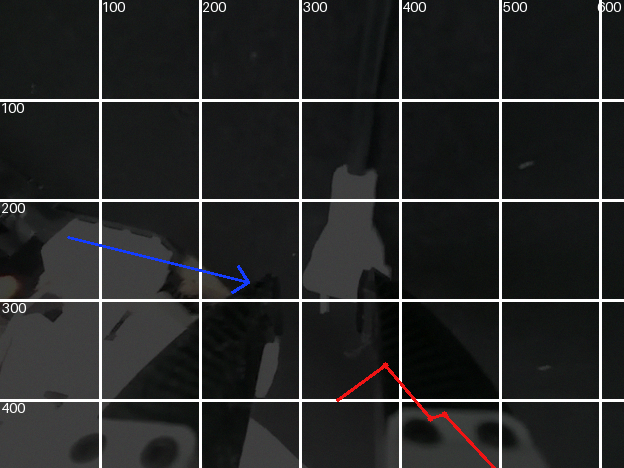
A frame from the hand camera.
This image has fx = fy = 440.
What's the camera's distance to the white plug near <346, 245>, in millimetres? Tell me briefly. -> Roughly 126 mm.
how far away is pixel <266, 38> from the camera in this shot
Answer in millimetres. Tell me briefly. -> The camera is 101 mm from pixel <266, 38>.
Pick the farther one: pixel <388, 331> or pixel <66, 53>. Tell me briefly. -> I'd go with pixel <66, 53>.
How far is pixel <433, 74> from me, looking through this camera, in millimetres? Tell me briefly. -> Close to 92 mm.
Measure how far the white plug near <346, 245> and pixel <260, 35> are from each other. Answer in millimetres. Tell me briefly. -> The distance is about 59 mm.
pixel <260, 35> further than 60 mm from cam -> Yes.
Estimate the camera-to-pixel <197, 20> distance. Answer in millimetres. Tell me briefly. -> Estimated at 105 mm.
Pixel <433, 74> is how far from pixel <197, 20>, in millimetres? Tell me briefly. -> That's roughly 57 mm.
